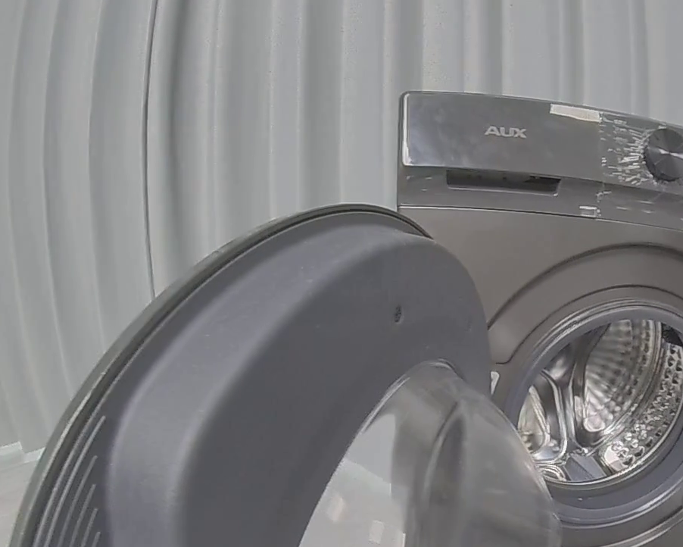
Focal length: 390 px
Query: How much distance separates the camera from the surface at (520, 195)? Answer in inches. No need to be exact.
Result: 16 inches
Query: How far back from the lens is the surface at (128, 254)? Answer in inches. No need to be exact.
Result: 40 inches
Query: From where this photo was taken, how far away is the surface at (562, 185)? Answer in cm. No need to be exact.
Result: 39 centimeters
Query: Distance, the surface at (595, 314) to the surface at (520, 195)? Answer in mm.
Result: 166 millimeters
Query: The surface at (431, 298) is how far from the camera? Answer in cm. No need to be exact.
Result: 22 centimeters
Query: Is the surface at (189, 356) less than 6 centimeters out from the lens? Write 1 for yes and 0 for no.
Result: 0
